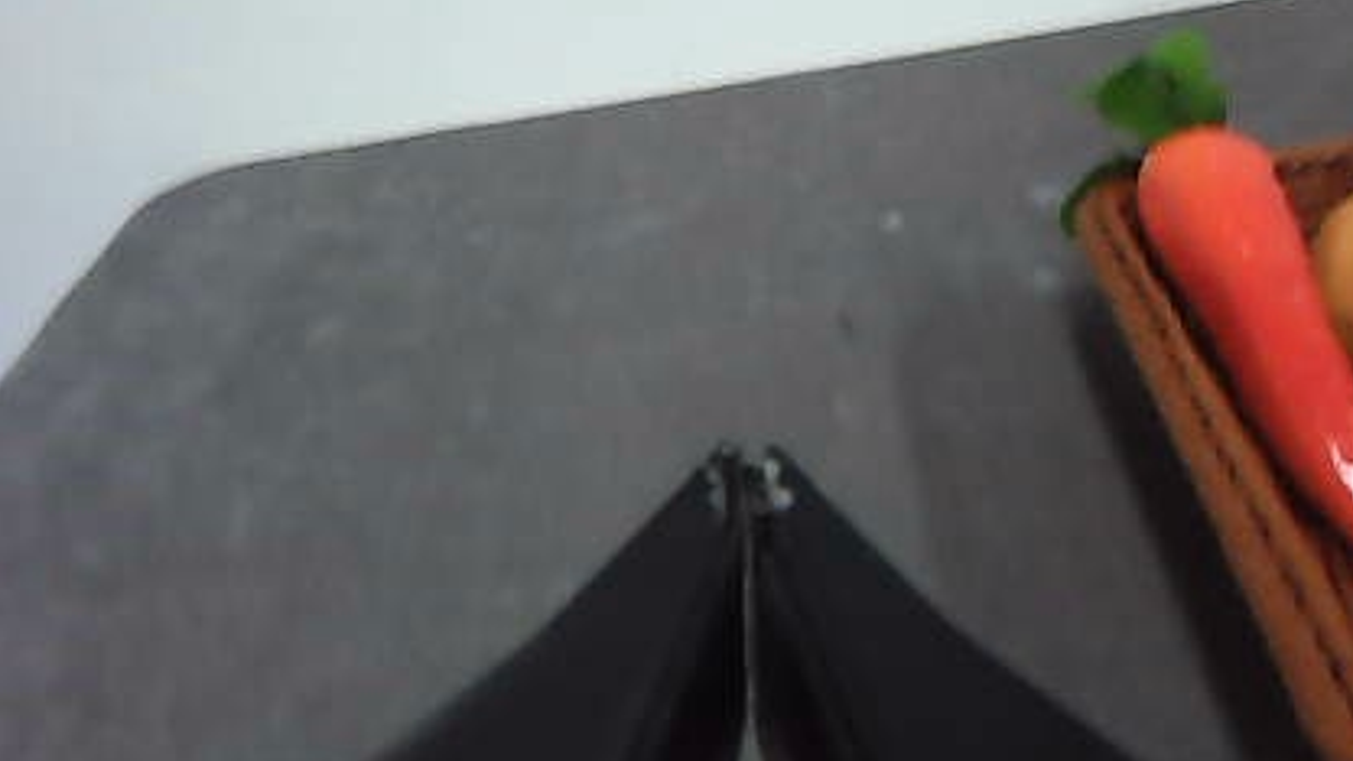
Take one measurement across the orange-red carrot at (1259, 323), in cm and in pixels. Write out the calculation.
Real size ≈ 12.7 cm
Edges: (1182, 130), (1347, 541)
Apparent size = √((1347 − 1182)² + (541 − 130)²) = 443 px
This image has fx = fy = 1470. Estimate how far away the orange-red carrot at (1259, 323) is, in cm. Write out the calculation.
Depth = focal length × real size ÷ apparent size = 1470 × 12.7 ÷ 443 = 42.1 cm
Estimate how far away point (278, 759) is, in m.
0.370
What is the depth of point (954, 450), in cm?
44.7
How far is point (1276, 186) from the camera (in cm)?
42.3
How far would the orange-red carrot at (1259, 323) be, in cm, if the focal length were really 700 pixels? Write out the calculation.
Depth = focal length × real size ÷ apparent size = 700 × 12.7 ÷ 443 = 20.1 cm
